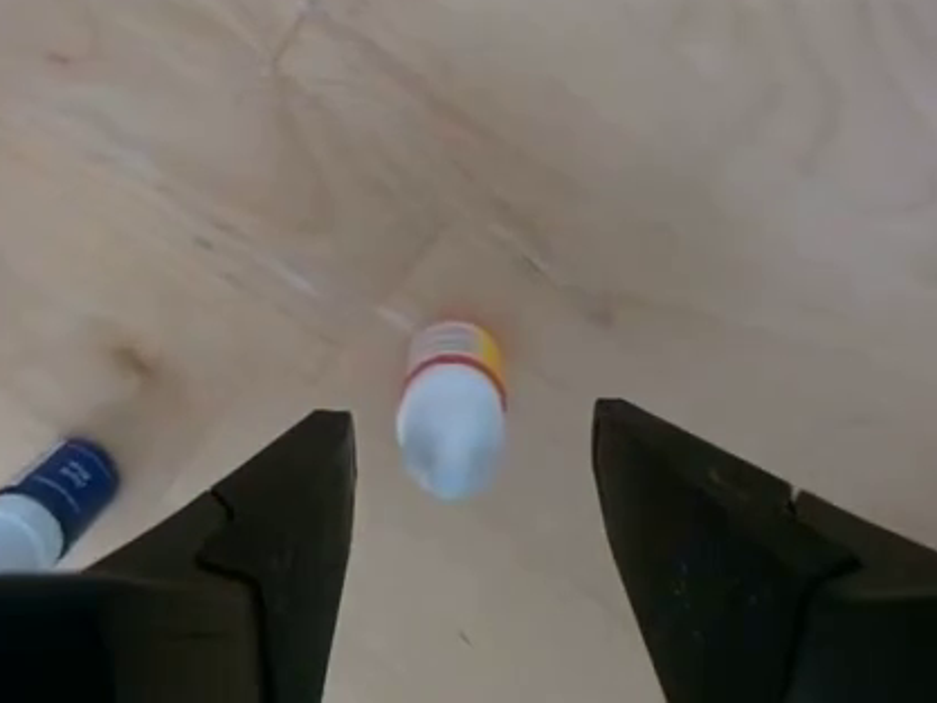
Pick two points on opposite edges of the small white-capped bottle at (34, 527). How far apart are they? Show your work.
True size ≈ 1.8 cm
Endpoints: (0, 489), (60, 556)
Size in pixels = √((60 − 0)² + (556 − 489)²) = 90 px
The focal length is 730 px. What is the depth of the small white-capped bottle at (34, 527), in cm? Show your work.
Distance from the camera = focal length × true size ÷ size in pixels = 730 × 1.8 ÷ 90 = 14.6 cm
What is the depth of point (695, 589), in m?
0.075
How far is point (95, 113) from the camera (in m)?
0.142
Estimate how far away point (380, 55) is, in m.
0.137
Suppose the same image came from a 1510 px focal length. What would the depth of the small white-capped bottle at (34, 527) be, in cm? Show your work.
Distance from the camera = focal length × true size ÷ size in pixels = 1510 × 1.8 ÷ 90 = 30.2 cm
